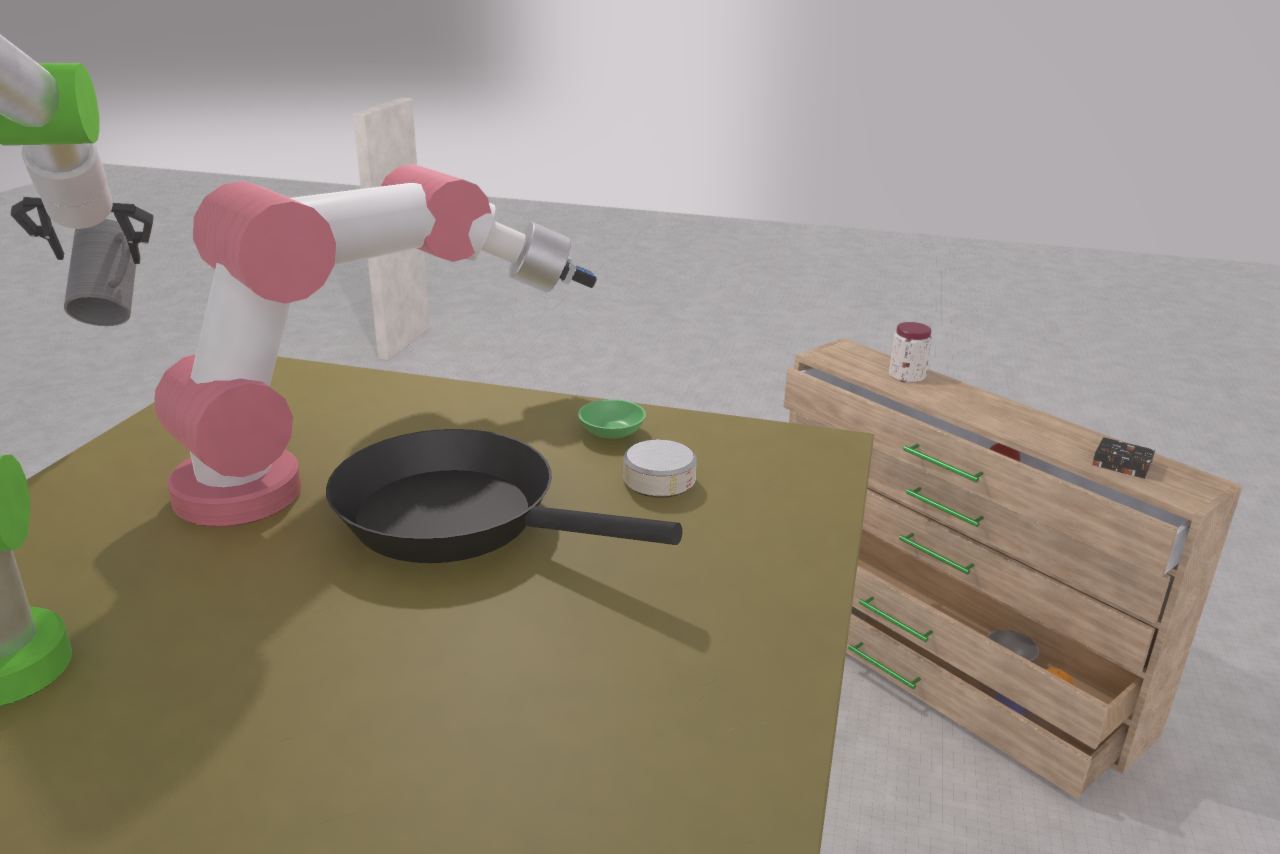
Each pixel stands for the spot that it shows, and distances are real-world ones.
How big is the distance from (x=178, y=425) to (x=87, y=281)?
1.014ft

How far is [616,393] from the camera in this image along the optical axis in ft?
11.497

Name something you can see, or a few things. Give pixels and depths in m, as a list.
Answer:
- pan [460,497]: 1.150 m
- can [659,468]: 1.155 m

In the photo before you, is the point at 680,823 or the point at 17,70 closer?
the point at 680,823

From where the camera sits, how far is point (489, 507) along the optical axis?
3.714 ft

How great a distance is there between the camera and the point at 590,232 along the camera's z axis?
529.2 centimetres

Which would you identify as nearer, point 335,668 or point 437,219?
point 335,668

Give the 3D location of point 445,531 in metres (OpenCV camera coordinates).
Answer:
(-0.207, 0.111, 1.086)

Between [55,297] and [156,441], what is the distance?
3556mm

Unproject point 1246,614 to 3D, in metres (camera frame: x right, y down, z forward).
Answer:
(1.448, 0.448, 2.438)

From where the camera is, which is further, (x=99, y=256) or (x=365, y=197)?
(x=99, y=256)

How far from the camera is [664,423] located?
4.390 feet

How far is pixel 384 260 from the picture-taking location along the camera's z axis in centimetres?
359.1

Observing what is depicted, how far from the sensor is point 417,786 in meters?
0.773

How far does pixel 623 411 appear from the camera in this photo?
1335 mm

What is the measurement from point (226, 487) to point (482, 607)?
0.337 metres

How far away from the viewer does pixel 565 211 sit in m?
5.661

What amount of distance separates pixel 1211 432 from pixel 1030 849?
6.716 feet
